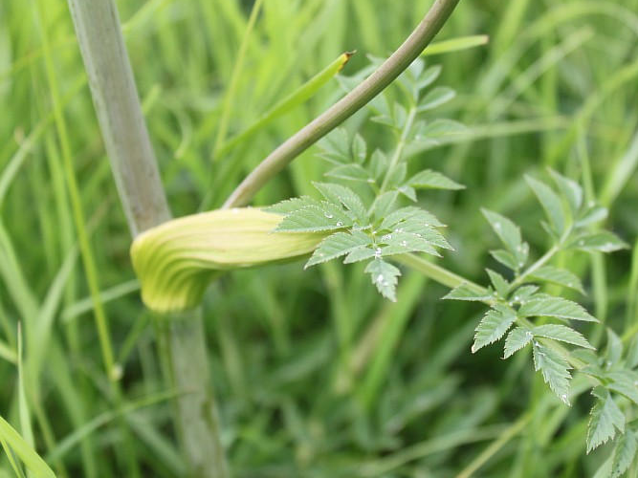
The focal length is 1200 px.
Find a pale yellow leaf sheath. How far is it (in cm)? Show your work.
Pixel: (209, 253)
Edge pixels: (137, 272), (326, 232)
Size in pixels = sqrt((326 - 137)^2 + (272 - 232)^2) = 193 px
Real size: about 5.0 cm
Distance = focal length * real size / size in pixels = 1200 * 5.0 / 193 = 31.1 cm
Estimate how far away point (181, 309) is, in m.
0.332
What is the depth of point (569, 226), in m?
0.344
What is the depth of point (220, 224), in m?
0.306
